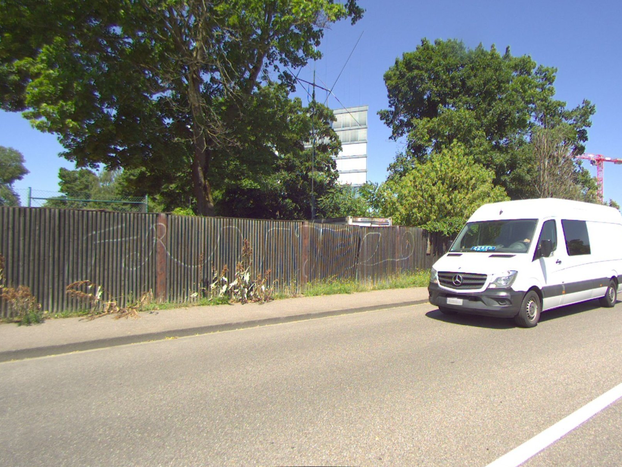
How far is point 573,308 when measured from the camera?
29.8 ft

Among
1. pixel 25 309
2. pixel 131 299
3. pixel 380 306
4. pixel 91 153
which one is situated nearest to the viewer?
pixel 25 309

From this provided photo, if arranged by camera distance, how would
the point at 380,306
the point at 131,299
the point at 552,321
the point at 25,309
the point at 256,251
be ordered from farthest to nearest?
the point at 256,251
the point at 380,306
the point at 131,299
the point at 552,321
the point at 25,309

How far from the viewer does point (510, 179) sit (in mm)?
26931

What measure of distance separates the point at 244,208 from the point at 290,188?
403 cm

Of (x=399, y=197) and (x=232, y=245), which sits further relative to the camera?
(x=399, y=197)

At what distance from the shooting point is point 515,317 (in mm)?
7962

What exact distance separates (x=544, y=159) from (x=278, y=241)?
2307cm

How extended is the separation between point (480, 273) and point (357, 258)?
509 centimetres

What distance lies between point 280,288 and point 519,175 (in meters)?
18.5

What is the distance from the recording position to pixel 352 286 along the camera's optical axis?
38.6 feet

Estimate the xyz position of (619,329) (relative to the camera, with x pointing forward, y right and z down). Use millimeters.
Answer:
(6724, 5509, 1646)

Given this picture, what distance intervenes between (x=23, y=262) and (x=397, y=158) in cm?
2226

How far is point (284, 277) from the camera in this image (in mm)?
10821

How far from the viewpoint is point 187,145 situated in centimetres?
1758

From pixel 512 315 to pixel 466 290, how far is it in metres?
1.15

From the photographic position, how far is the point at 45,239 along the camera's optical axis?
25.1ft

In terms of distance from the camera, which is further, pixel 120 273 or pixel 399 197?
pixel 399 197

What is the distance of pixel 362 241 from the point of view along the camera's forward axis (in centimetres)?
1251

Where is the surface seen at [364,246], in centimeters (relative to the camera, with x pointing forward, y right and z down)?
(1261, 179, 42)

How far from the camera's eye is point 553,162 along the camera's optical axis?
22.4 m

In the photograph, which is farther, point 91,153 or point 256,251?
point 91,153

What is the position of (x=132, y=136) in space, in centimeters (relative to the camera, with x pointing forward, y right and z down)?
(1463, -675, -351)
